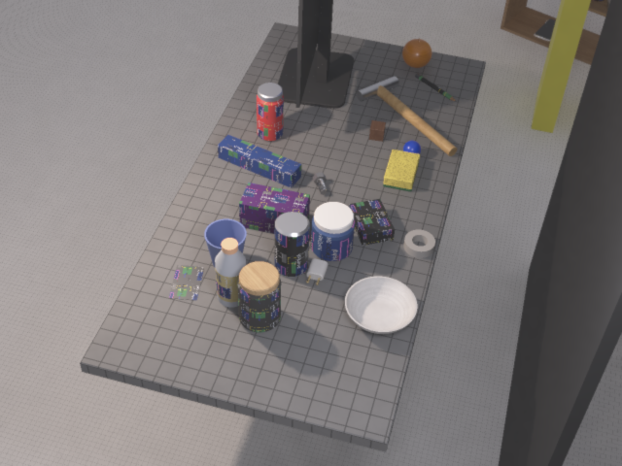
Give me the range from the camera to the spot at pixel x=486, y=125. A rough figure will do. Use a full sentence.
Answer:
The spot at pixel x=486, y=125 is at a depth of 3.3 m.
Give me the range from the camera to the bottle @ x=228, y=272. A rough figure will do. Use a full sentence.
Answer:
The bottle @ x=228, y=272 is at a depth of 1.7 m.
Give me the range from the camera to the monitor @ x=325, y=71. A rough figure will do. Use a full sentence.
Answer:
The monitor @ x=325, y=71 is at a depth of 2.2 m.
